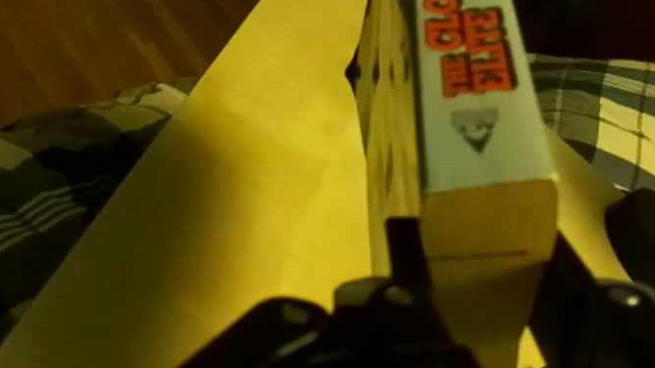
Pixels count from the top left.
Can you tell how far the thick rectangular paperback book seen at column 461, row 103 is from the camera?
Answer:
0.149 m
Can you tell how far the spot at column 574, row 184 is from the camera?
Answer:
0.648 m
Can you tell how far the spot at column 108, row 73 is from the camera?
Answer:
1.786 m
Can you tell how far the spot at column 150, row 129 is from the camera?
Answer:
0.954 m
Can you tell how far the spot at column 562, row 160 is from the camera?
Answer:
0.655 m
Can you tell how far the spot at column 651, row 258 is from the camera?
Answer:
0.600 m
